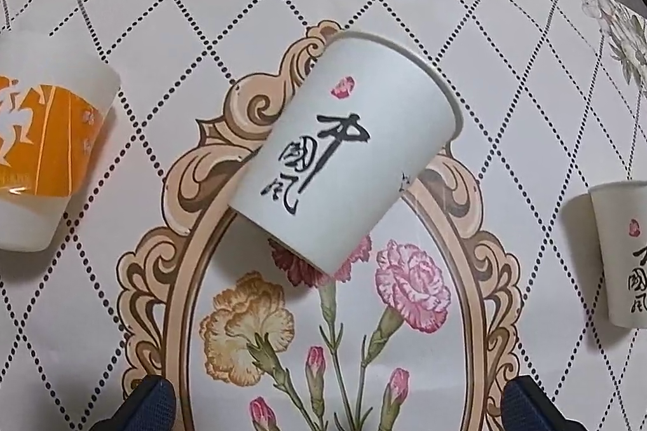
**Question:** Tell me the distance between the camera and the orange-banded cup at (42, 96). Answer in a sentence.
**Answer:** The camera's distance to the orange-banded cup at (42, 96) comes out to 10.7 centimetres.

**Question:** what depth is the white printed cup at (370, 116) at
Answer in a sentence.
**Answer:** Along the camera's viewing axis, the white printed cup at (370, 116) is 13.0 centimetres out.

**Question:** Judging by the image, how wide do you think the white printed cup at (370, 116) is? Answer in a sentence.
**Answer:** The real-world width of the white printed cup at (370, 116) is close to 5.5 centimetres.

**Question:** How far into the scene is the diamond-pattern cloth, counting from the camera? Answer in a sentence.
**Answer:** The camera depth at the diamond-pattern cloth is 15.0 centimetres.

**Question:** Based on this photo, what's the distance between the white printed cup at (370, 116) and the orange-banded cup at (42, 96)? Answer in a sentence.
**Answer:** Going straight from the white printed cup at (370, 116) to the orange-banded cup at (42, 96) covers 12.7 centimetres.

